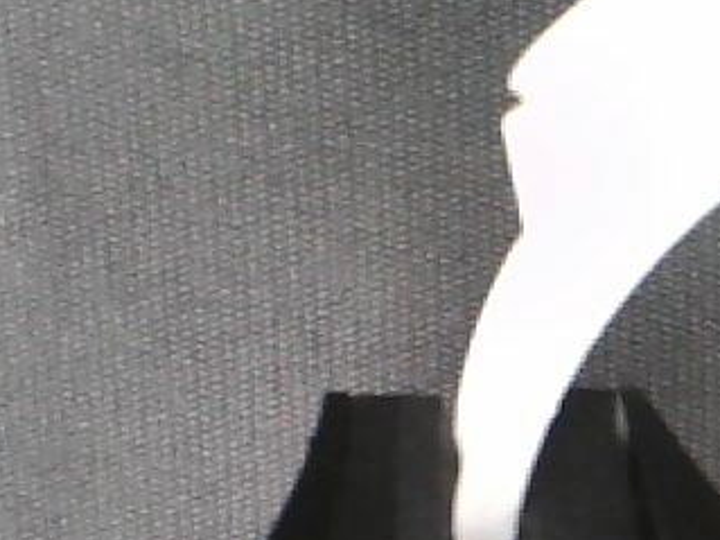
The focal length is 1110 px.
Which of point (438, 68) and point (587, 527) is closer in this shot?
point (587, 527)

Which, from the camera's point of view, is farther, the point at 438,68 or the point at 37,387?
the point at 37,387

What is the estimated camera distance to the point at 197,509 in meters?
0.21

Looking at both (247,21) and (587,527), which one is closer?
(587,527)

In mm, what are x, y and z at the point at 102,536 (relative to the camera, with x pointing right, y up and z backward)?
(-45, -46, -210)

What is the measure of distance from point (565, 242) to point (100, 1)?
0.360ft

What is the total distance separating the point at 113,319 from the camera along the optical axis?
201 millimetres

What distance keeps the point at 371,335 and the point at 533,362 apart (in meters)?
0.09

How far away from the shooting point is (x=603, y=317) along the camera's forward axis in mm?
102

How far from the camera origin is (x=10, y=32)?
192mm

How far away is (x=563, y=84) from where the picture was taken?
0.436ft

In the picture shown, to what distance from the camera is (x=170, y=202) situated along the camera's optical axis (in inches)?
7.66

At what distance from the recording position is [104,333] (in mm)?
201

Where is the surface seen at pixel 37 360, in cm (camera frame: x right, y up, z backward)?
(-5.5, -1.5, -20.4)

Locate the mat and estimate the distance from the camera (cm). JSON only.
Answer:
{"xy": [57, 120], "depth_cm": 19.4}

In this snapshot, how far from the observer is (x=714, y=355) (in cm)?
18.9

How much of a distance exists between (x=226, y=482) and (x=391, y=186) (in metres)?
0.06

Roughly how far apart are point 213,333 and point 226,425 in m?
0.02
